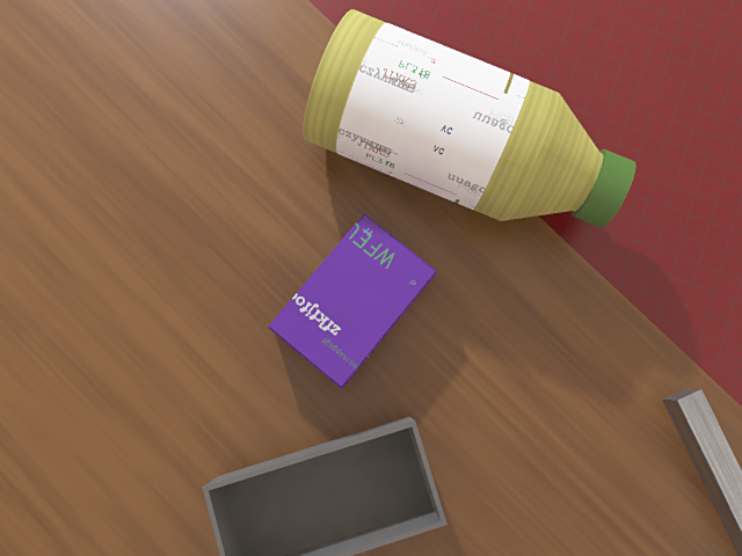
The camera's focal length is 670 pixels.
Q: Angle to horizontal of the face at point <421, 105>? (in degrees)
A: 16
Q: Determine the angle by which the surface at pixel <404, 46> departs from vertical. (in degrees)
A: 64
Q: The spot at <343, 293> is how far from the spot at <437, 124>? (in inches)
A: 3.1
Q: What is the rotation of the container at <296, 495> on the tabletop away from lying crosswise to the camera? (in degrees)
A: 17
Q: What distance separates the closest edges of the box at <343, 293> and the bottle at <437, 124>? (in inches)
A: 0.8
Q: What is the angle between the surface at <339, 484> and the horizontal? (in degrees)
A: 0
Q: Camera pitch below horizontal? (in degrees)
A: 81
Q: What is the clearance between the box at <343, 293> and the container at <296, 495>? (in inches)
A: 0.8
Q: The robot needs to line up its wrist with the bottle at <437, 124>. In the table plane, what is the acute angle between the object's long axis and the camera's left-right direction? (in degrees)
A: 23
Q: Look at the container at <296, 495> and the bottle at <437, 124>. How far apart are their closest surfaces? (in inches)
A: 3.5
